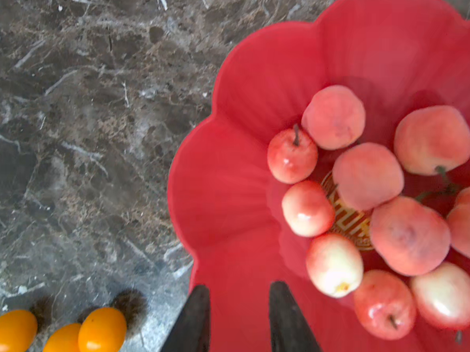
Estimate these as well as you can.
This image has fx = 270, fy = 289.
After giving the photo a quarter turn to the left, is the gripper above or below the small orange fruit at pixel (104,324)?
above

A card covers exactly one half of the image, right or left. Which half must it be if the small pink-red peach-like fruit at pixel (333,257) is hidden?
right

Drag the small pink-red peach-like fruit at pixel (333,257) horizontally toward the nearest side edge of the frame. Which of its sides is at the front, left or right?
right

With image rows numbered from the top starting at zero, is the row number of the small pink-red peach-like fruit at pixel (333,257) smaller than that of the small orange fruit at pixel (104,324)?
yes

